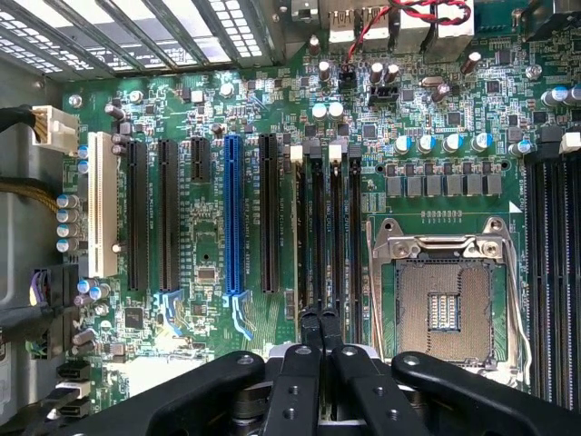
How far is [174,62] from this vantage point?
20.8 cm

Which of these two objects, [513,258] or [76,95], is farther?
[76,95]

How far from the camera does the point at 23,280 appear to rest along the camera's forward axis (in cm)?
20.5

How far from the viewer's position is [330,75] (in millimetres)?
205

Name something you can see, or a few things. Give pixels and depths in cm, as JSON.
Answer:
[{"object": "open processor socket", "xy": [445, 304], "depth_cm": 19.4}, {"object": "green motherboard", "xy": [228, 109], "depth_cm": 21.4}]

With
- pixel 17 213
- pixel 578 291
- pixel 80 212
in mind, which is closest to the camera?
pixel 578 291

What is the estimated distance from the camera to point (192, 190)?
0.709 ft

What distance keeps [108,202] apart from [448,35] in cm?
20.5

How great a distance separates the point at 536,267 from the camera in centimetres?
18.5

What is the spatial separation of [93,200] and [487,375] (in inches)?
9.47

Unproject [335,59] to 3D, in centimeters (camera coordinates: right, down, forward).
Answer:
(2.6, -9.4, 20.5)

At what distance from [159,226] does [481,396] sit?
18.4cm

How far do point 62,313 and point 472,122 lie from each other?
25.9 cm

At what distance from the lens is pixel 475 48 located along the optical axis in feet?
0.640

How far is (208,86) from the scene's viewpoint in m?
0.215

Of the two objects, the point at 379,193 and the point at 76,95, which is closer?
the point at 379,193

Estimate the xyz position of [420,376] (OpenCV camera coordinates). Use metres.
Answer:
(0.036, 0.042, 0.097)

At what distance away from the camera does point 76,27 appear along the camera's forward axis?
0.169 m
